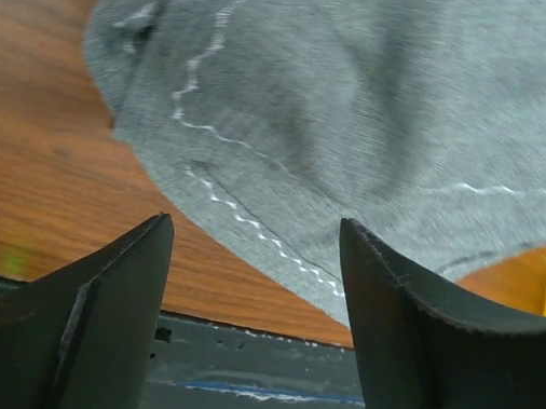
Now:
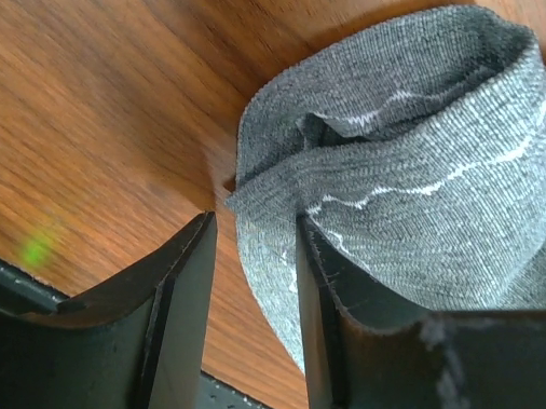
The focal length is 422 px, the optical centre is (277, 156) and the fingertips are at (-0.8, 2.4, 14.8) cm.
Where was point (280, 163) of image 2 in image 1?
[132, 85]
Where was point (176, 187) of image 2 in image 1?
[74, 143]
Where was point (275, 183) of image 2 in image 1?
[138, 102]
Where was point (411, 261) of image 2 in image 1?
[255, 114]
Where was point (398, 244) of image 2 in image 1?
[237, 103]
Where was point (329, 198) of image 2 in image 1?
[176, 94]
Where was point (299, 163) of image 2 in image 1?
[142, 77]
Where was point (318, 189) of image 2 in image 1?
[166, 92]
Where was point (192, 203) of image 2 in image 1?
[94, 152]
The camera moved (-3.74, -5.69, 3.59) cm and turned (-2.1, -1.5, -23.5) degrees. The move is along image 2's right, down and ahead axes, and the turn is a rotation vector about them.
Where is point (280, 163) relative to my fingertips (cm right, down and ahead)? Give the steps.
Match in image 1: (132, 85)
Lens distortion: small
With the camera's turn undone = (132, 85) rotated by (2.1, 1.5, 23.5) degrees = (186, 20)
Disparity in y = 20 - 163 = -143 px
Pixels from centre = 20 - 156 = -136 px
Depth = (focal length · move down - pixels from centre · move ahead) / disparity = (422 · (-5.69) - (-136) · 3.59) / (-143) = (-2401.18 - (-488.24)) / (-143) = -1912.94 / (-143) = 13.4 cm
Right of the camera = (x - centre x) · depth / focal length = (280 - 277) · 13.4 / 422 = 0.1 cm
Down from the camera = (y - centre y) · depth / focal length = (163 - 156) · 13.4 / 422 = 0.2 cm
Offset = (right, down, depth) - fingertips = (0.1, 0.2, 13.4) - (-0.8, 2.4, 14.8) = (0.9, -2.2, -1.4) cm
Between the fingers? no
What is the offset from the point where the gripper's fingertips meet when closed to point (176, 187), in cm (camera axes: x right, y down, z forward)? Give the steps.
Match in image 1: (74, 143)
Lens distortion: small
With the camera's turn undone = (74, 143) rotated by (2.1, 1.5, 23.5) degrees = (111, 51)
Disparity in y = 51 - 187 = -136 px
Pixels from centre = 51 - 156 = -105 px
Depth = (focal length · move down - pixels from centre · move ahead) / disparity = (422 · (-5.69) - (-105) · 3.59) / (-136) = (-2401.18 - (-376.95)) / (-136) = -2024.23 / (-136) = 14.9 cm
Right of the camera = (x - centre x) · depth / focal length = (176 - 277) · 14.9 / 422 = -3.6 cm
Down from the camera = (y - centre y) · depth / focal length = (187 - 156) · 14.9 / 422 = 1.1 cm
Offset = (right, down, depth) - fingertips = (-3.6, 1.1, 14.9) - (-0.8, 2.4, 14.8) = (-2.8, -1.3, 0.1) cm
Between the fingers? maybe
